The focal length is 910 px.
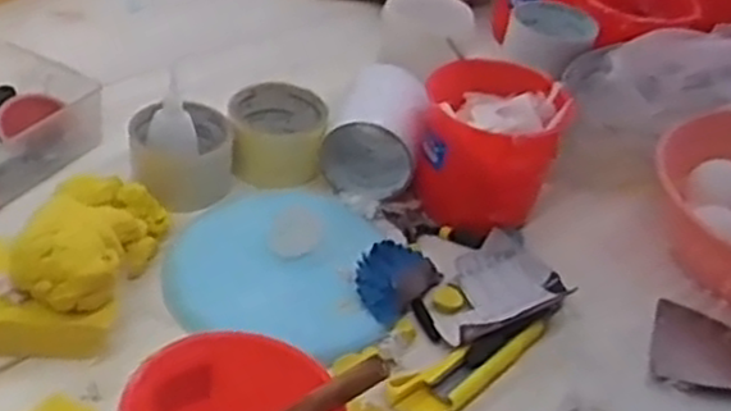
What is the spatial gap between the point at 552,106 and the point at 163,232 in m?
0.355

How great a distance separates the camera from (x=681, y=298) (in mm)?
770

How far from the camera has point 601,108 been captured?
2.906ft

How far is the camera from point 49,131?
30.44 inches

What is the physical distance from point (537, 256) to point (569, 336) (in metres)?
0.077

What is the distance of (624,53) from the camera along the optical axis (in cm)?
83.9

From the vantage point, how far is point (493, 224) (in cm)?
78.1

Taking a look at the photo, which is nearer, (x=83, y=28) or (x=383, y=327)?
(x=383, y=327)

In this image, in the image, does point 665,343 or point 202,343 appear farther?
point 665,343

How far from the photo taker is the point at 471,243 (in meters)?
0.790

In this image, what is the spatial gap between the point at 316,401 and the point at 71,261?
0.210m

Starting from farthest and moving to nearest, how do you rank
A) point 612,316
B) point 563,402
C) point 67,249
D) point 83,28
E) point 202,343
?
point 83,28 > point 612,316 > point 563,402 > point 67,249 > point 202,343

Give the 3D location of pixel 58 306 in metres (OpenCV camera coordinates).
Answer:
(-0.204, 0.067, 0.591)

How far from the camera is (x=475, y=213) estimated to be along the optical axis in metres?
0.784

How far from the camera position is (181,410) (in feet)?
1.736

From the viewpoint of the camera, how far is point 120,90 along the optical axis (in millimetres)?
850

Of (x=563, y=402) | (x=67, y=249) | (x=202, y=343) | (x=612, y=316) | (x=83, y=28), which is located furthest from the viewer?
(x=83, y=28)

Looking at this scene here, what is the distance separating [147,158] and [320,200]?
0.493 ft

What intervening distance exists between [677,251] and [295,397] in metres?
0.407

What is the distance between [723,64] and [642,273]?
203 mm

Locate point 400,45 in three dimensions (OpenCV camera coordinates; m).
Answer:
(0.032, -0.152, 0.876)

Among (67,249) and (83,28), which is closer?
(67,249)

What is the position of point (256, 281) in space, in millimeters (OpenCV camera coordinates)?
(-86, 59, 709)
